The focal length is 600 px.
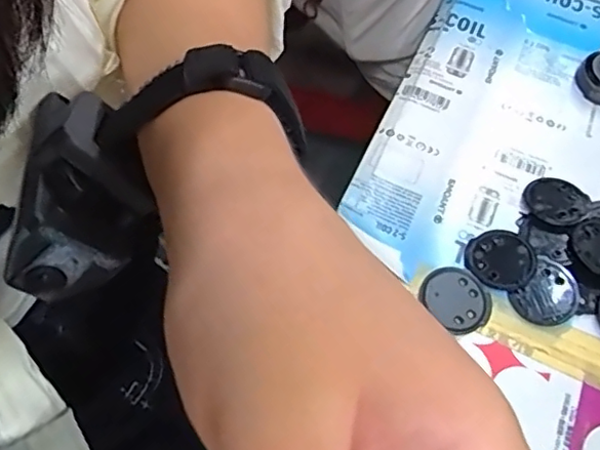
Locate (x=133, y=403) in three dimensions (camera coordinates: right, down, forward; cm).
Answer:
(-9.4, 10.0, 35.5)

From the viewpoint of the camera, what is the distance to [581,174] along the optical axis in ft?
0.961

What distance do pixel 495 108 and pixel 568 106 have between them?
41 mm

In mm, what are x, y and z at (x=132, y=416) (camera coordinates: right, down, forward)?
(-94, 107, 354)

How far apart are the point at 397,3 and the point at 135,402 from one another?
0.514 metres

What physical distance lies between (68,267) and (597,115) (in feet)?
0.911

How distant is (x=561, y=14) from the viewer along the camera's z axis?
34.7cm

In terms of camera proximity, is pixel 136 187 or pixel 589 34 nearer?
pixel 136 187

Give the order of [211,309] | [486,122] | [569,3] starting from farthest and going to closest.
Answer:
[569,3]
[486,122]
[211,309]

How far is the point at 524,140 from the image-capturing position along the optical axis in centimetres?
30.5

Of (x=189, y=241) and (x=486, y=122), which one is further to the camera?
(x=486, y=122)

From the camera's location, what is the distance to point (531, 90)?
319 millimetres

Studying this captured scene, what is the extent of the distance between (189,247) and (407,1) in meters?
0.620

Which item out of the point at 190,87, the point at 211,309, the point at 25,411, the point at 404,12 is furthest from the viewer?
the point at 404,12

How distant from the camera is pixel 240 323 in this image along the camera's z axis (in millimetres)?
104

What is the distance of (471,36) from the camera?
336 millimetres

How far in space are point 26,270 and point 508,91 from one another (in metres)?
0.255

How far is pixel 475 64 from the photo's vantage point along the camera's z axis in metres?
0.327

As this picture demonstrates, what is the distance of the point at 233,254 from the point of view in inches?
4.43

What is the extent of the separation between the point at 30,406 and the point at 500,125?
0.262 m

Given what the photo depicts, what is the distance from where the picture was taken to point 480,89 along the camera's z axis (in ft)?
1.046

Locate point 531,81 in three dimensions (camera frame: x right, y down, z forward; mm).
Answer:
(130, -81, 323)

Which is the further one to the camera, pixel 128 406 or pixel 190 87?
pixel 128 406
